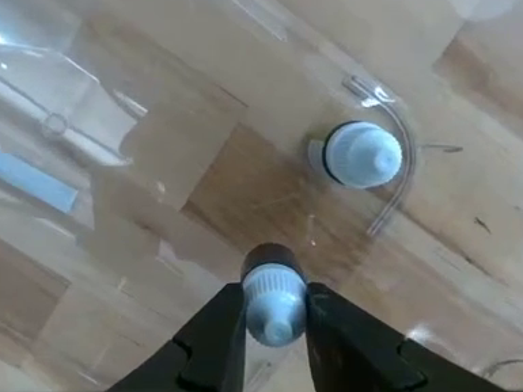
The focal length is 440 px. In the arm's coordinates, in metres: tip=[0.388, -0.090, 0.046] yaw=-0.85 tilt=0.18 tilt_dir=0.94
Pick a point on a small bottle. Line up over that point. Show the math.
Small bottle: pixel (357, 156)
Spot straight below the gripper: (279, 298)
Offset right in the image ~ 0.021 m
Offset up in the image ~ 0.035 m
Image right, in the arm's axes = (cos(yaw), sin(yaw)) = (cos(-0.85), sin(-0.85)) = (0.660, -0.751)
Image up, in the arm's axes = (-sin(yaw), cos(yaw)) = (0.751, 0.660)
Move = offset right * image right + offset up * image up = 0.021 * (0.660, -0.751) + 0.035 * (0.751, 0.660) = (0.040, 0.007) m
New position = tip + move = (0.388, -0.090) + (0.040, 0.007) = (0.428, -0.083) m
Length of the move = sqrt(0.040**2 + 0.007**2) = 0.041 m
Lined up before the move (within 0.02 m)? 0.041 >= 0.02, so no
